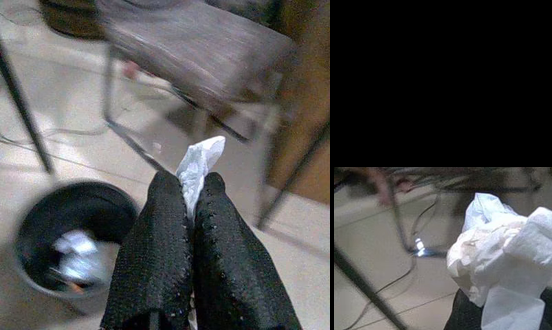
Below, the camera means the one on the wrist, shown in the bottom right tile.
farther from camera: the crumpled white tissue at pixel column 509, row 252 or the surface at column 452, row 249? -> The surface at column 452, row 249.
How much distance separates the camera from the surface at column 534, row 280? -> 6.4 centimeters.
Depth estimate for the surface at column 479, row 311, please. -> 6.9 centimeters.
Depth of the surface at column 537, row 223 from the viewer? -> 6.2 centimeters.
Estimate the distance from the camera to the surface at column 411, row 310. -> 89.2 centimeters.
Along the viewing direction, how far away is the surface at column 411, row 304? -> 90.7 centimeters.
